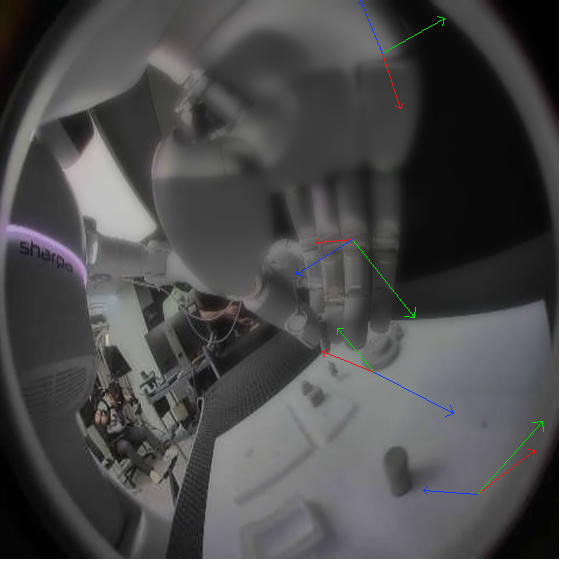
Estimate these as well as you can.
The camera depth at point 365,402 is 16 cm.
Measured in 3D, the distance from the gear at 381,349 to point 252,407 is 28 cm.
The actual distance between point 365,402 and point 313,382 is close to 12 cm.
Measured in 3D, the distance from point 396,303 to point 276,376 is 32 cm.
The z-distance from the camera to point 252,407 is 30 cm.
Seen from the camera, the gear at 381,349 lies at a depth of 20 cm.
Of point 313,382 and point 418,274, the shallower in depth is point 313,382.
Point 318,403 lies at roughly 20 cm from the camera.
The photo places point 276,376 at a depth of 37 cm.
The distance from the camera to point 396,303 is 30 cm.
